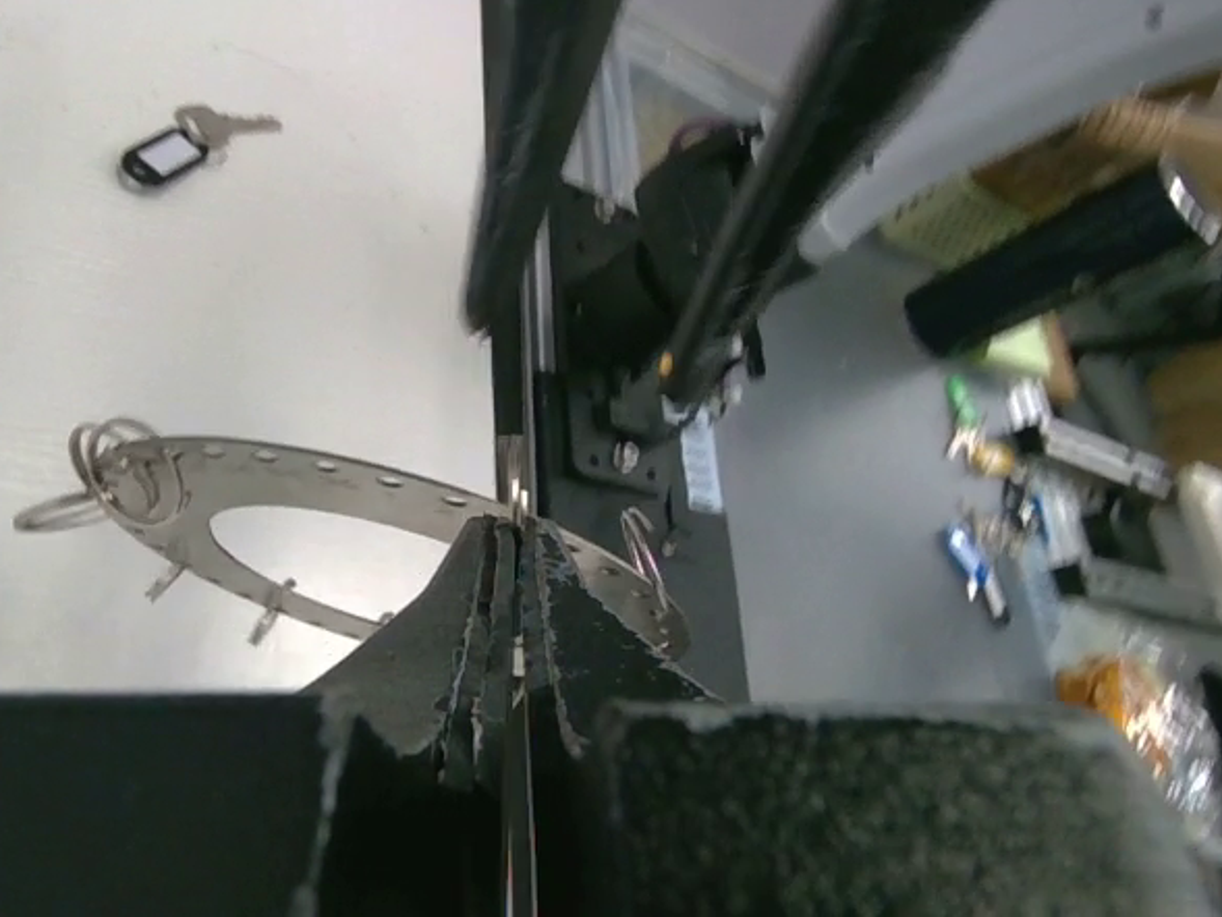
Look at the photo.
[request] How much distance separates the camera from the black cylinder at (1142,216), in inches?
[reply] Roughly 24.7 inches
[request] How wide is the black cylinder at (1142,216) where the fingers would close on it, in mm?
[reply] Roughly 60 millimeters
